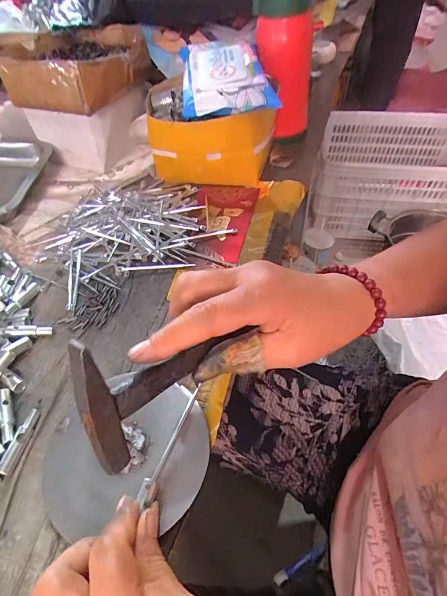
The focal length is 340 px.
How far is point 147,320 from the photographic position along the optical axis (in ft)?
1.171

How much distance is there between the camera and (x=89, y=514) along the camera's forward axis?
241mm

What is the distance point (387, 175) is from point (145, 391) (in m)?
1.190

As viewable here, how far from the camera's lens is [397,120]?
59.14 inches

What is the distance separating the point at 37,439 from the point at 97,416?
15.3 cm

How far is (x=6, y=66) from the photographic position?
1.453 ft

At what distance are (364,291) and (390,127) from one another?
161.0cm

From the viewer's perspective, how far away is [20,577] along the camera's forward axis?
228 millimetres

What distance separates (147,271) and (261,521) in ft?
1.964

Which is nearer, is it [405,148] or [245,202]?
[245,202]

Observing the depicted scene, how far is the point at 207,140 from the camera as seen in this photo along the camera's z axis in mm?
432

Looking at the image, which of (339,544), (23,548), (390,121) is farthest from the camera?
(390,121)

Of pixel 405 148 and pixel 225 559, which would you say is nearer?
pixel 225 559

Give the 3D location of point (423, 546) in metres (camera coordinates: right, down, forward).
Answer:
(0.136, 0.169, 0.234)

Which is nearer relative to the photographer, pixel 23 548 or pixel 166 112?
pixel 23 548

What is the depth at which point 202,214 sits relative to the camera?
45.3 cm

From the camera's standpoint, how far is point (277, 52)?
1.624 feet

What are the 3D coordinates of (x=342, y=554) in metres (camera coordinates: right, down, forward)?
(0.115, 0.249, 0.333)

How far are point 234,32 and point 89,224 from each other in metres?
0.482

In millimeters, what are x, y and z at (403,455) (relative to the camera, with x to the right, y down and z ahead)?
(147, 128, 279)

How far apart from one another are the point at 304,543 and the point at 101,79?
87.1 centimetres

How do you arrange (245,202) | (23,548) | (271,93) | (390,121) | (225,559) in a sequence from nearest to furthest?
(23,548)
(271,93)
(245,202)
(225,559)
(390,121)

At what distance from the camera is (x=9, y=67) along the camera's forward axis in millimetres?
444
